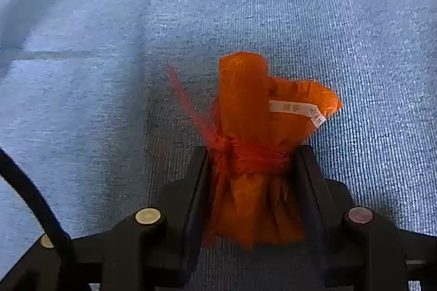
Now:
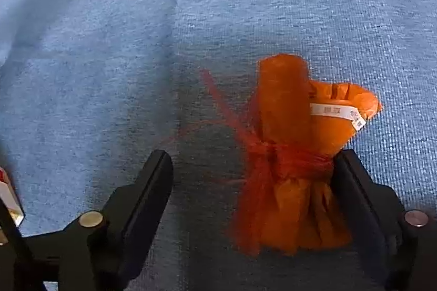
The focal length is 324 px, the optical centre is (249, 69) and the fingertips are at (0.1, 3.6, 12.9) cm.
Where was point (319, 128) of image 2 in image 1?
[278, 125]
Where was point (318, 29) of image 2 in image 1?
[284, 27]
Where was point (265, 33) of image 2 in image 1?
[233, 32]
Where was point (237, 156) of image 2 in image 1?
[201, 151]
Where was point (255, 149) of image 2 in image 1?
[215, 145]
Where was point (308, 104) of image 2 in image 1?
[267, 101]
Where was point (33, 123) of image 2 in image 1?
[16, 120]
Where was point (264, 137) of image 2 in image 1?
[223, 133]
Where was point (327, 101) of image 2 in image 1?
[287, 98]
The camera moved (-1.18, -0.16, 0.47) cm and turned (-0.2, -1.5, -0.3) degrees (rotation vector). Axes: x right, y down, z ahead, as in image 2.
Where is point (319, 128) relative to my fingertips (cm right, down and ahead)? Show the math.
Same point in image 1: (278, 125)
Lens distortion: small
With the camera's turn undone = (278, 125) rotated by (0.2, 1.5, 0.3) degrees = (286, 124)
Disparity in x = 286 − 319 = -33 px
Pixels from centre = 286 − 249 = 37 px
Depth = (focal length × move right − pixels from centre × move ahead) / disparity = (324 × (-1.18) − 37 × 0.47) / (-33) = (-382.32 − 17.39) / (-33) = -399.71 / (-33) = 12.1 cm
Right of the camera = (x − centre x) × depth / focal length = (319 − 249) × 12.1 / 324 = 2.6 cm
Down from the camera = (y − centre y) × depth / focal length = (128 − 69) × 12.1 / 324 = 2.2 cm
Offset = (right, down, depth) − fingertips = (2.6, 2.2, 12.1) − (0.1, 3.6, 12.9) = (2.5, -1.4, -0.8) cm
Between the fingers? maybe
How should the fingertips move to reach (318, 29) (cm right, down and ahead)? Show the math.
Same point in image 1: (284, 27)
Lens distortion: small
With the camera's turn undone = (284, 27) rotated by (0.2, 1.5, 0.3) degrees = (293, 26)
Disparity in x = 293 − 318 = -25 px
Pixels from centre = 293 − 249 = 44 px
Depth = (focal length × move right − pixels from centre × move ahead) / disparity = (324 × (-1.18) − 44 × 0.47) / (-25) = (-382.32 − 20.68) / (-25) = -403 / (-25) = 16.1 cm
Right of the camera = (x − centre x) × depth / focal length = (318 − 249) × 16.1 / 324 = 3.4 cm
Down from the camera = (y − centre y) × depth / focal length = (29 − 69) × 16.1 / 324 = -2.0 cm
Offset = (right, down, depth) − fingertips = (3.4, -2.0, 16.1) − (0.1, 3.6, 12.9) = (3.3, -5.6, 3.2) cm
Between the fingers? no
